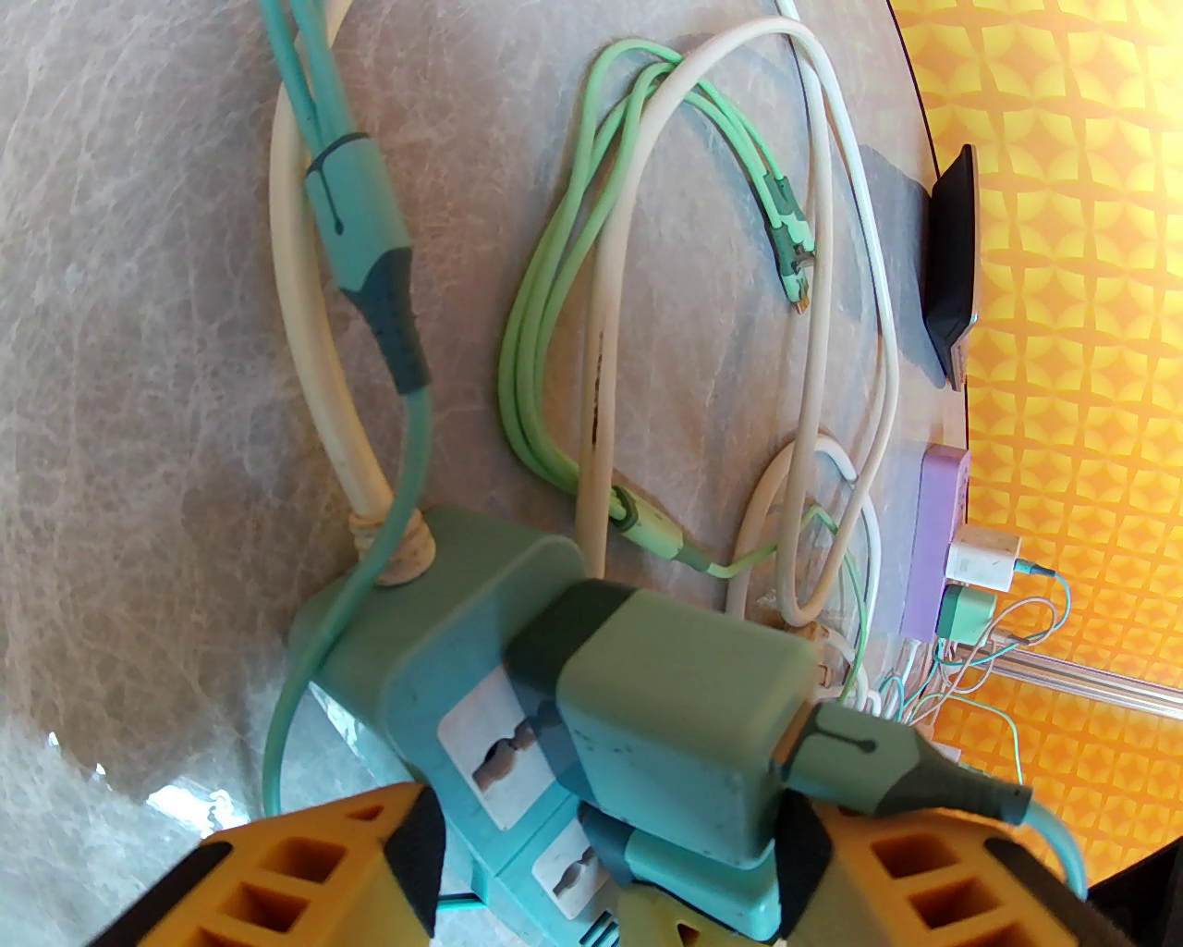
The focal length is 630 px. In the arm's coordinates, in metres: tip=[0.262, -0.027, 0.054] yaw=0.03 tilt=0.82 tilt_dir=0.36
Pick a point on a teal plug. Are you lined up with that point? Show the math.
Teal plug: pixel (675, 704)
Where the gripper would land if it went straight down: (509, 752)
Offset right in the picture ≈ 0.007 m
Offset up in the picture ≈ 0.020 m
Picture right, in the arm's axes = (cos(yaw), sin(yaw)) = (cos(0.03), sin(0.03)) = (1.000, 0.030)
Picture up, in the arm's axes = (-sin(yaw), cos(yaw)) = (-0.030, 1.000)
Move = offset right × picture right + offset up × picture up = 0.007 × (1.000, 0.030) + 0.020 × (-0.030, 1.000) = (0.006, 0.020) m
Goal = tip + move = (0.262, -0.027) + (0.006, 0.020) = (0.268, -0.007) m
Length of the move = √(0.006² + 0.020²) = 0.021 m
Lined up (within 0.02 m)? 0.021 ≥ 0.02, so no
